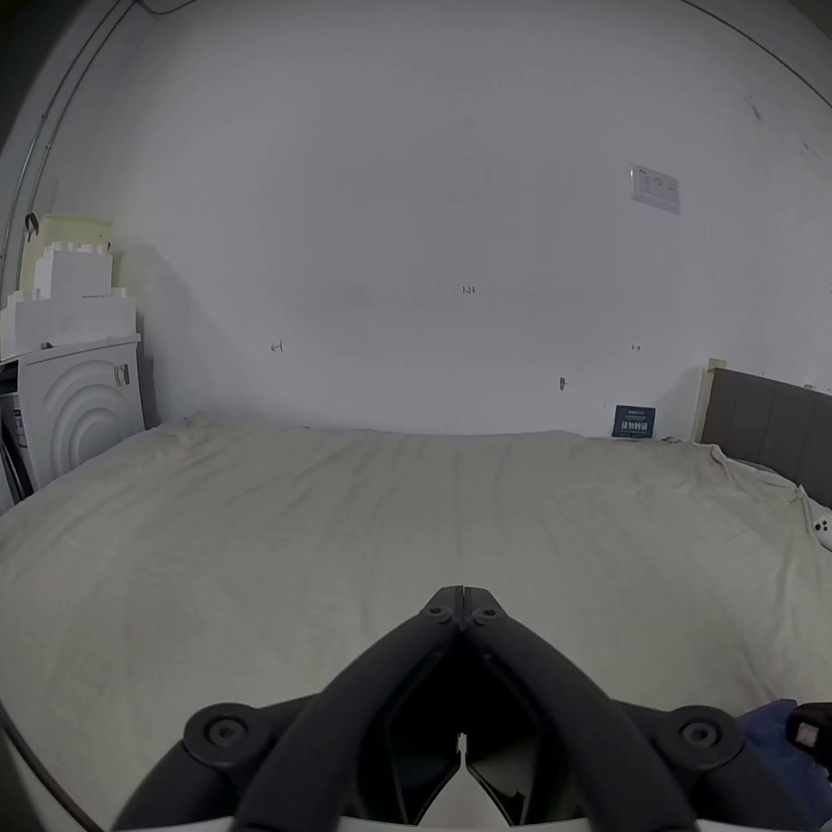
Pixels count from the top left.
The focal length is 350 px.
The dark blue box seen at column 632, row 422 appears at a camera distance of 120.1 centimetres.
